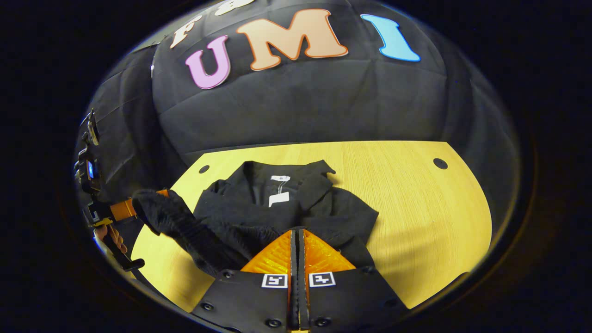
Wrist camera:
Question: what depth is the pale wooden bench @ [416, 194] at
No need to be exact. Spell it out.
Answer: twenty-four centimetres

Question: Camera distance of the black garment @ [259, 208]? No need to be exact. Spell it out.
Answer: thirty centimetres

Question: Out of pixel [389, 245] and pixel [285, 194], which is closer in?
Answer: pixel [389, 245]

